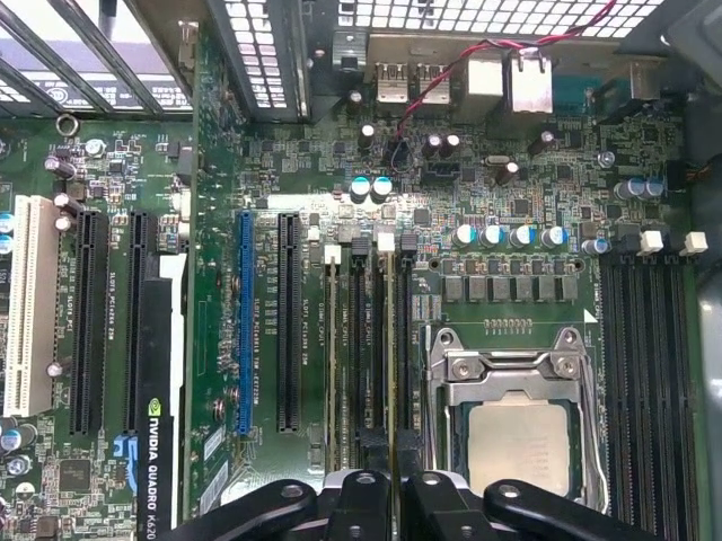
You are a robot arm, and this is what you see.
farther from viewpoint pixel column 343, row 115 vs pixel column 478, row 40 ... pixel column 343, row 115
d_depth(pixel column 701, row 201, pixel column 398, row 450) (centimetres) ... 5.9
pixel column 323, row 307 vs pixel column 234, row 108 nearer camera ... pixel column 234, row 108
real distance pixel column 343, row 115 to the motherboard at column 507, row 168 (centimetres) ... 7.6
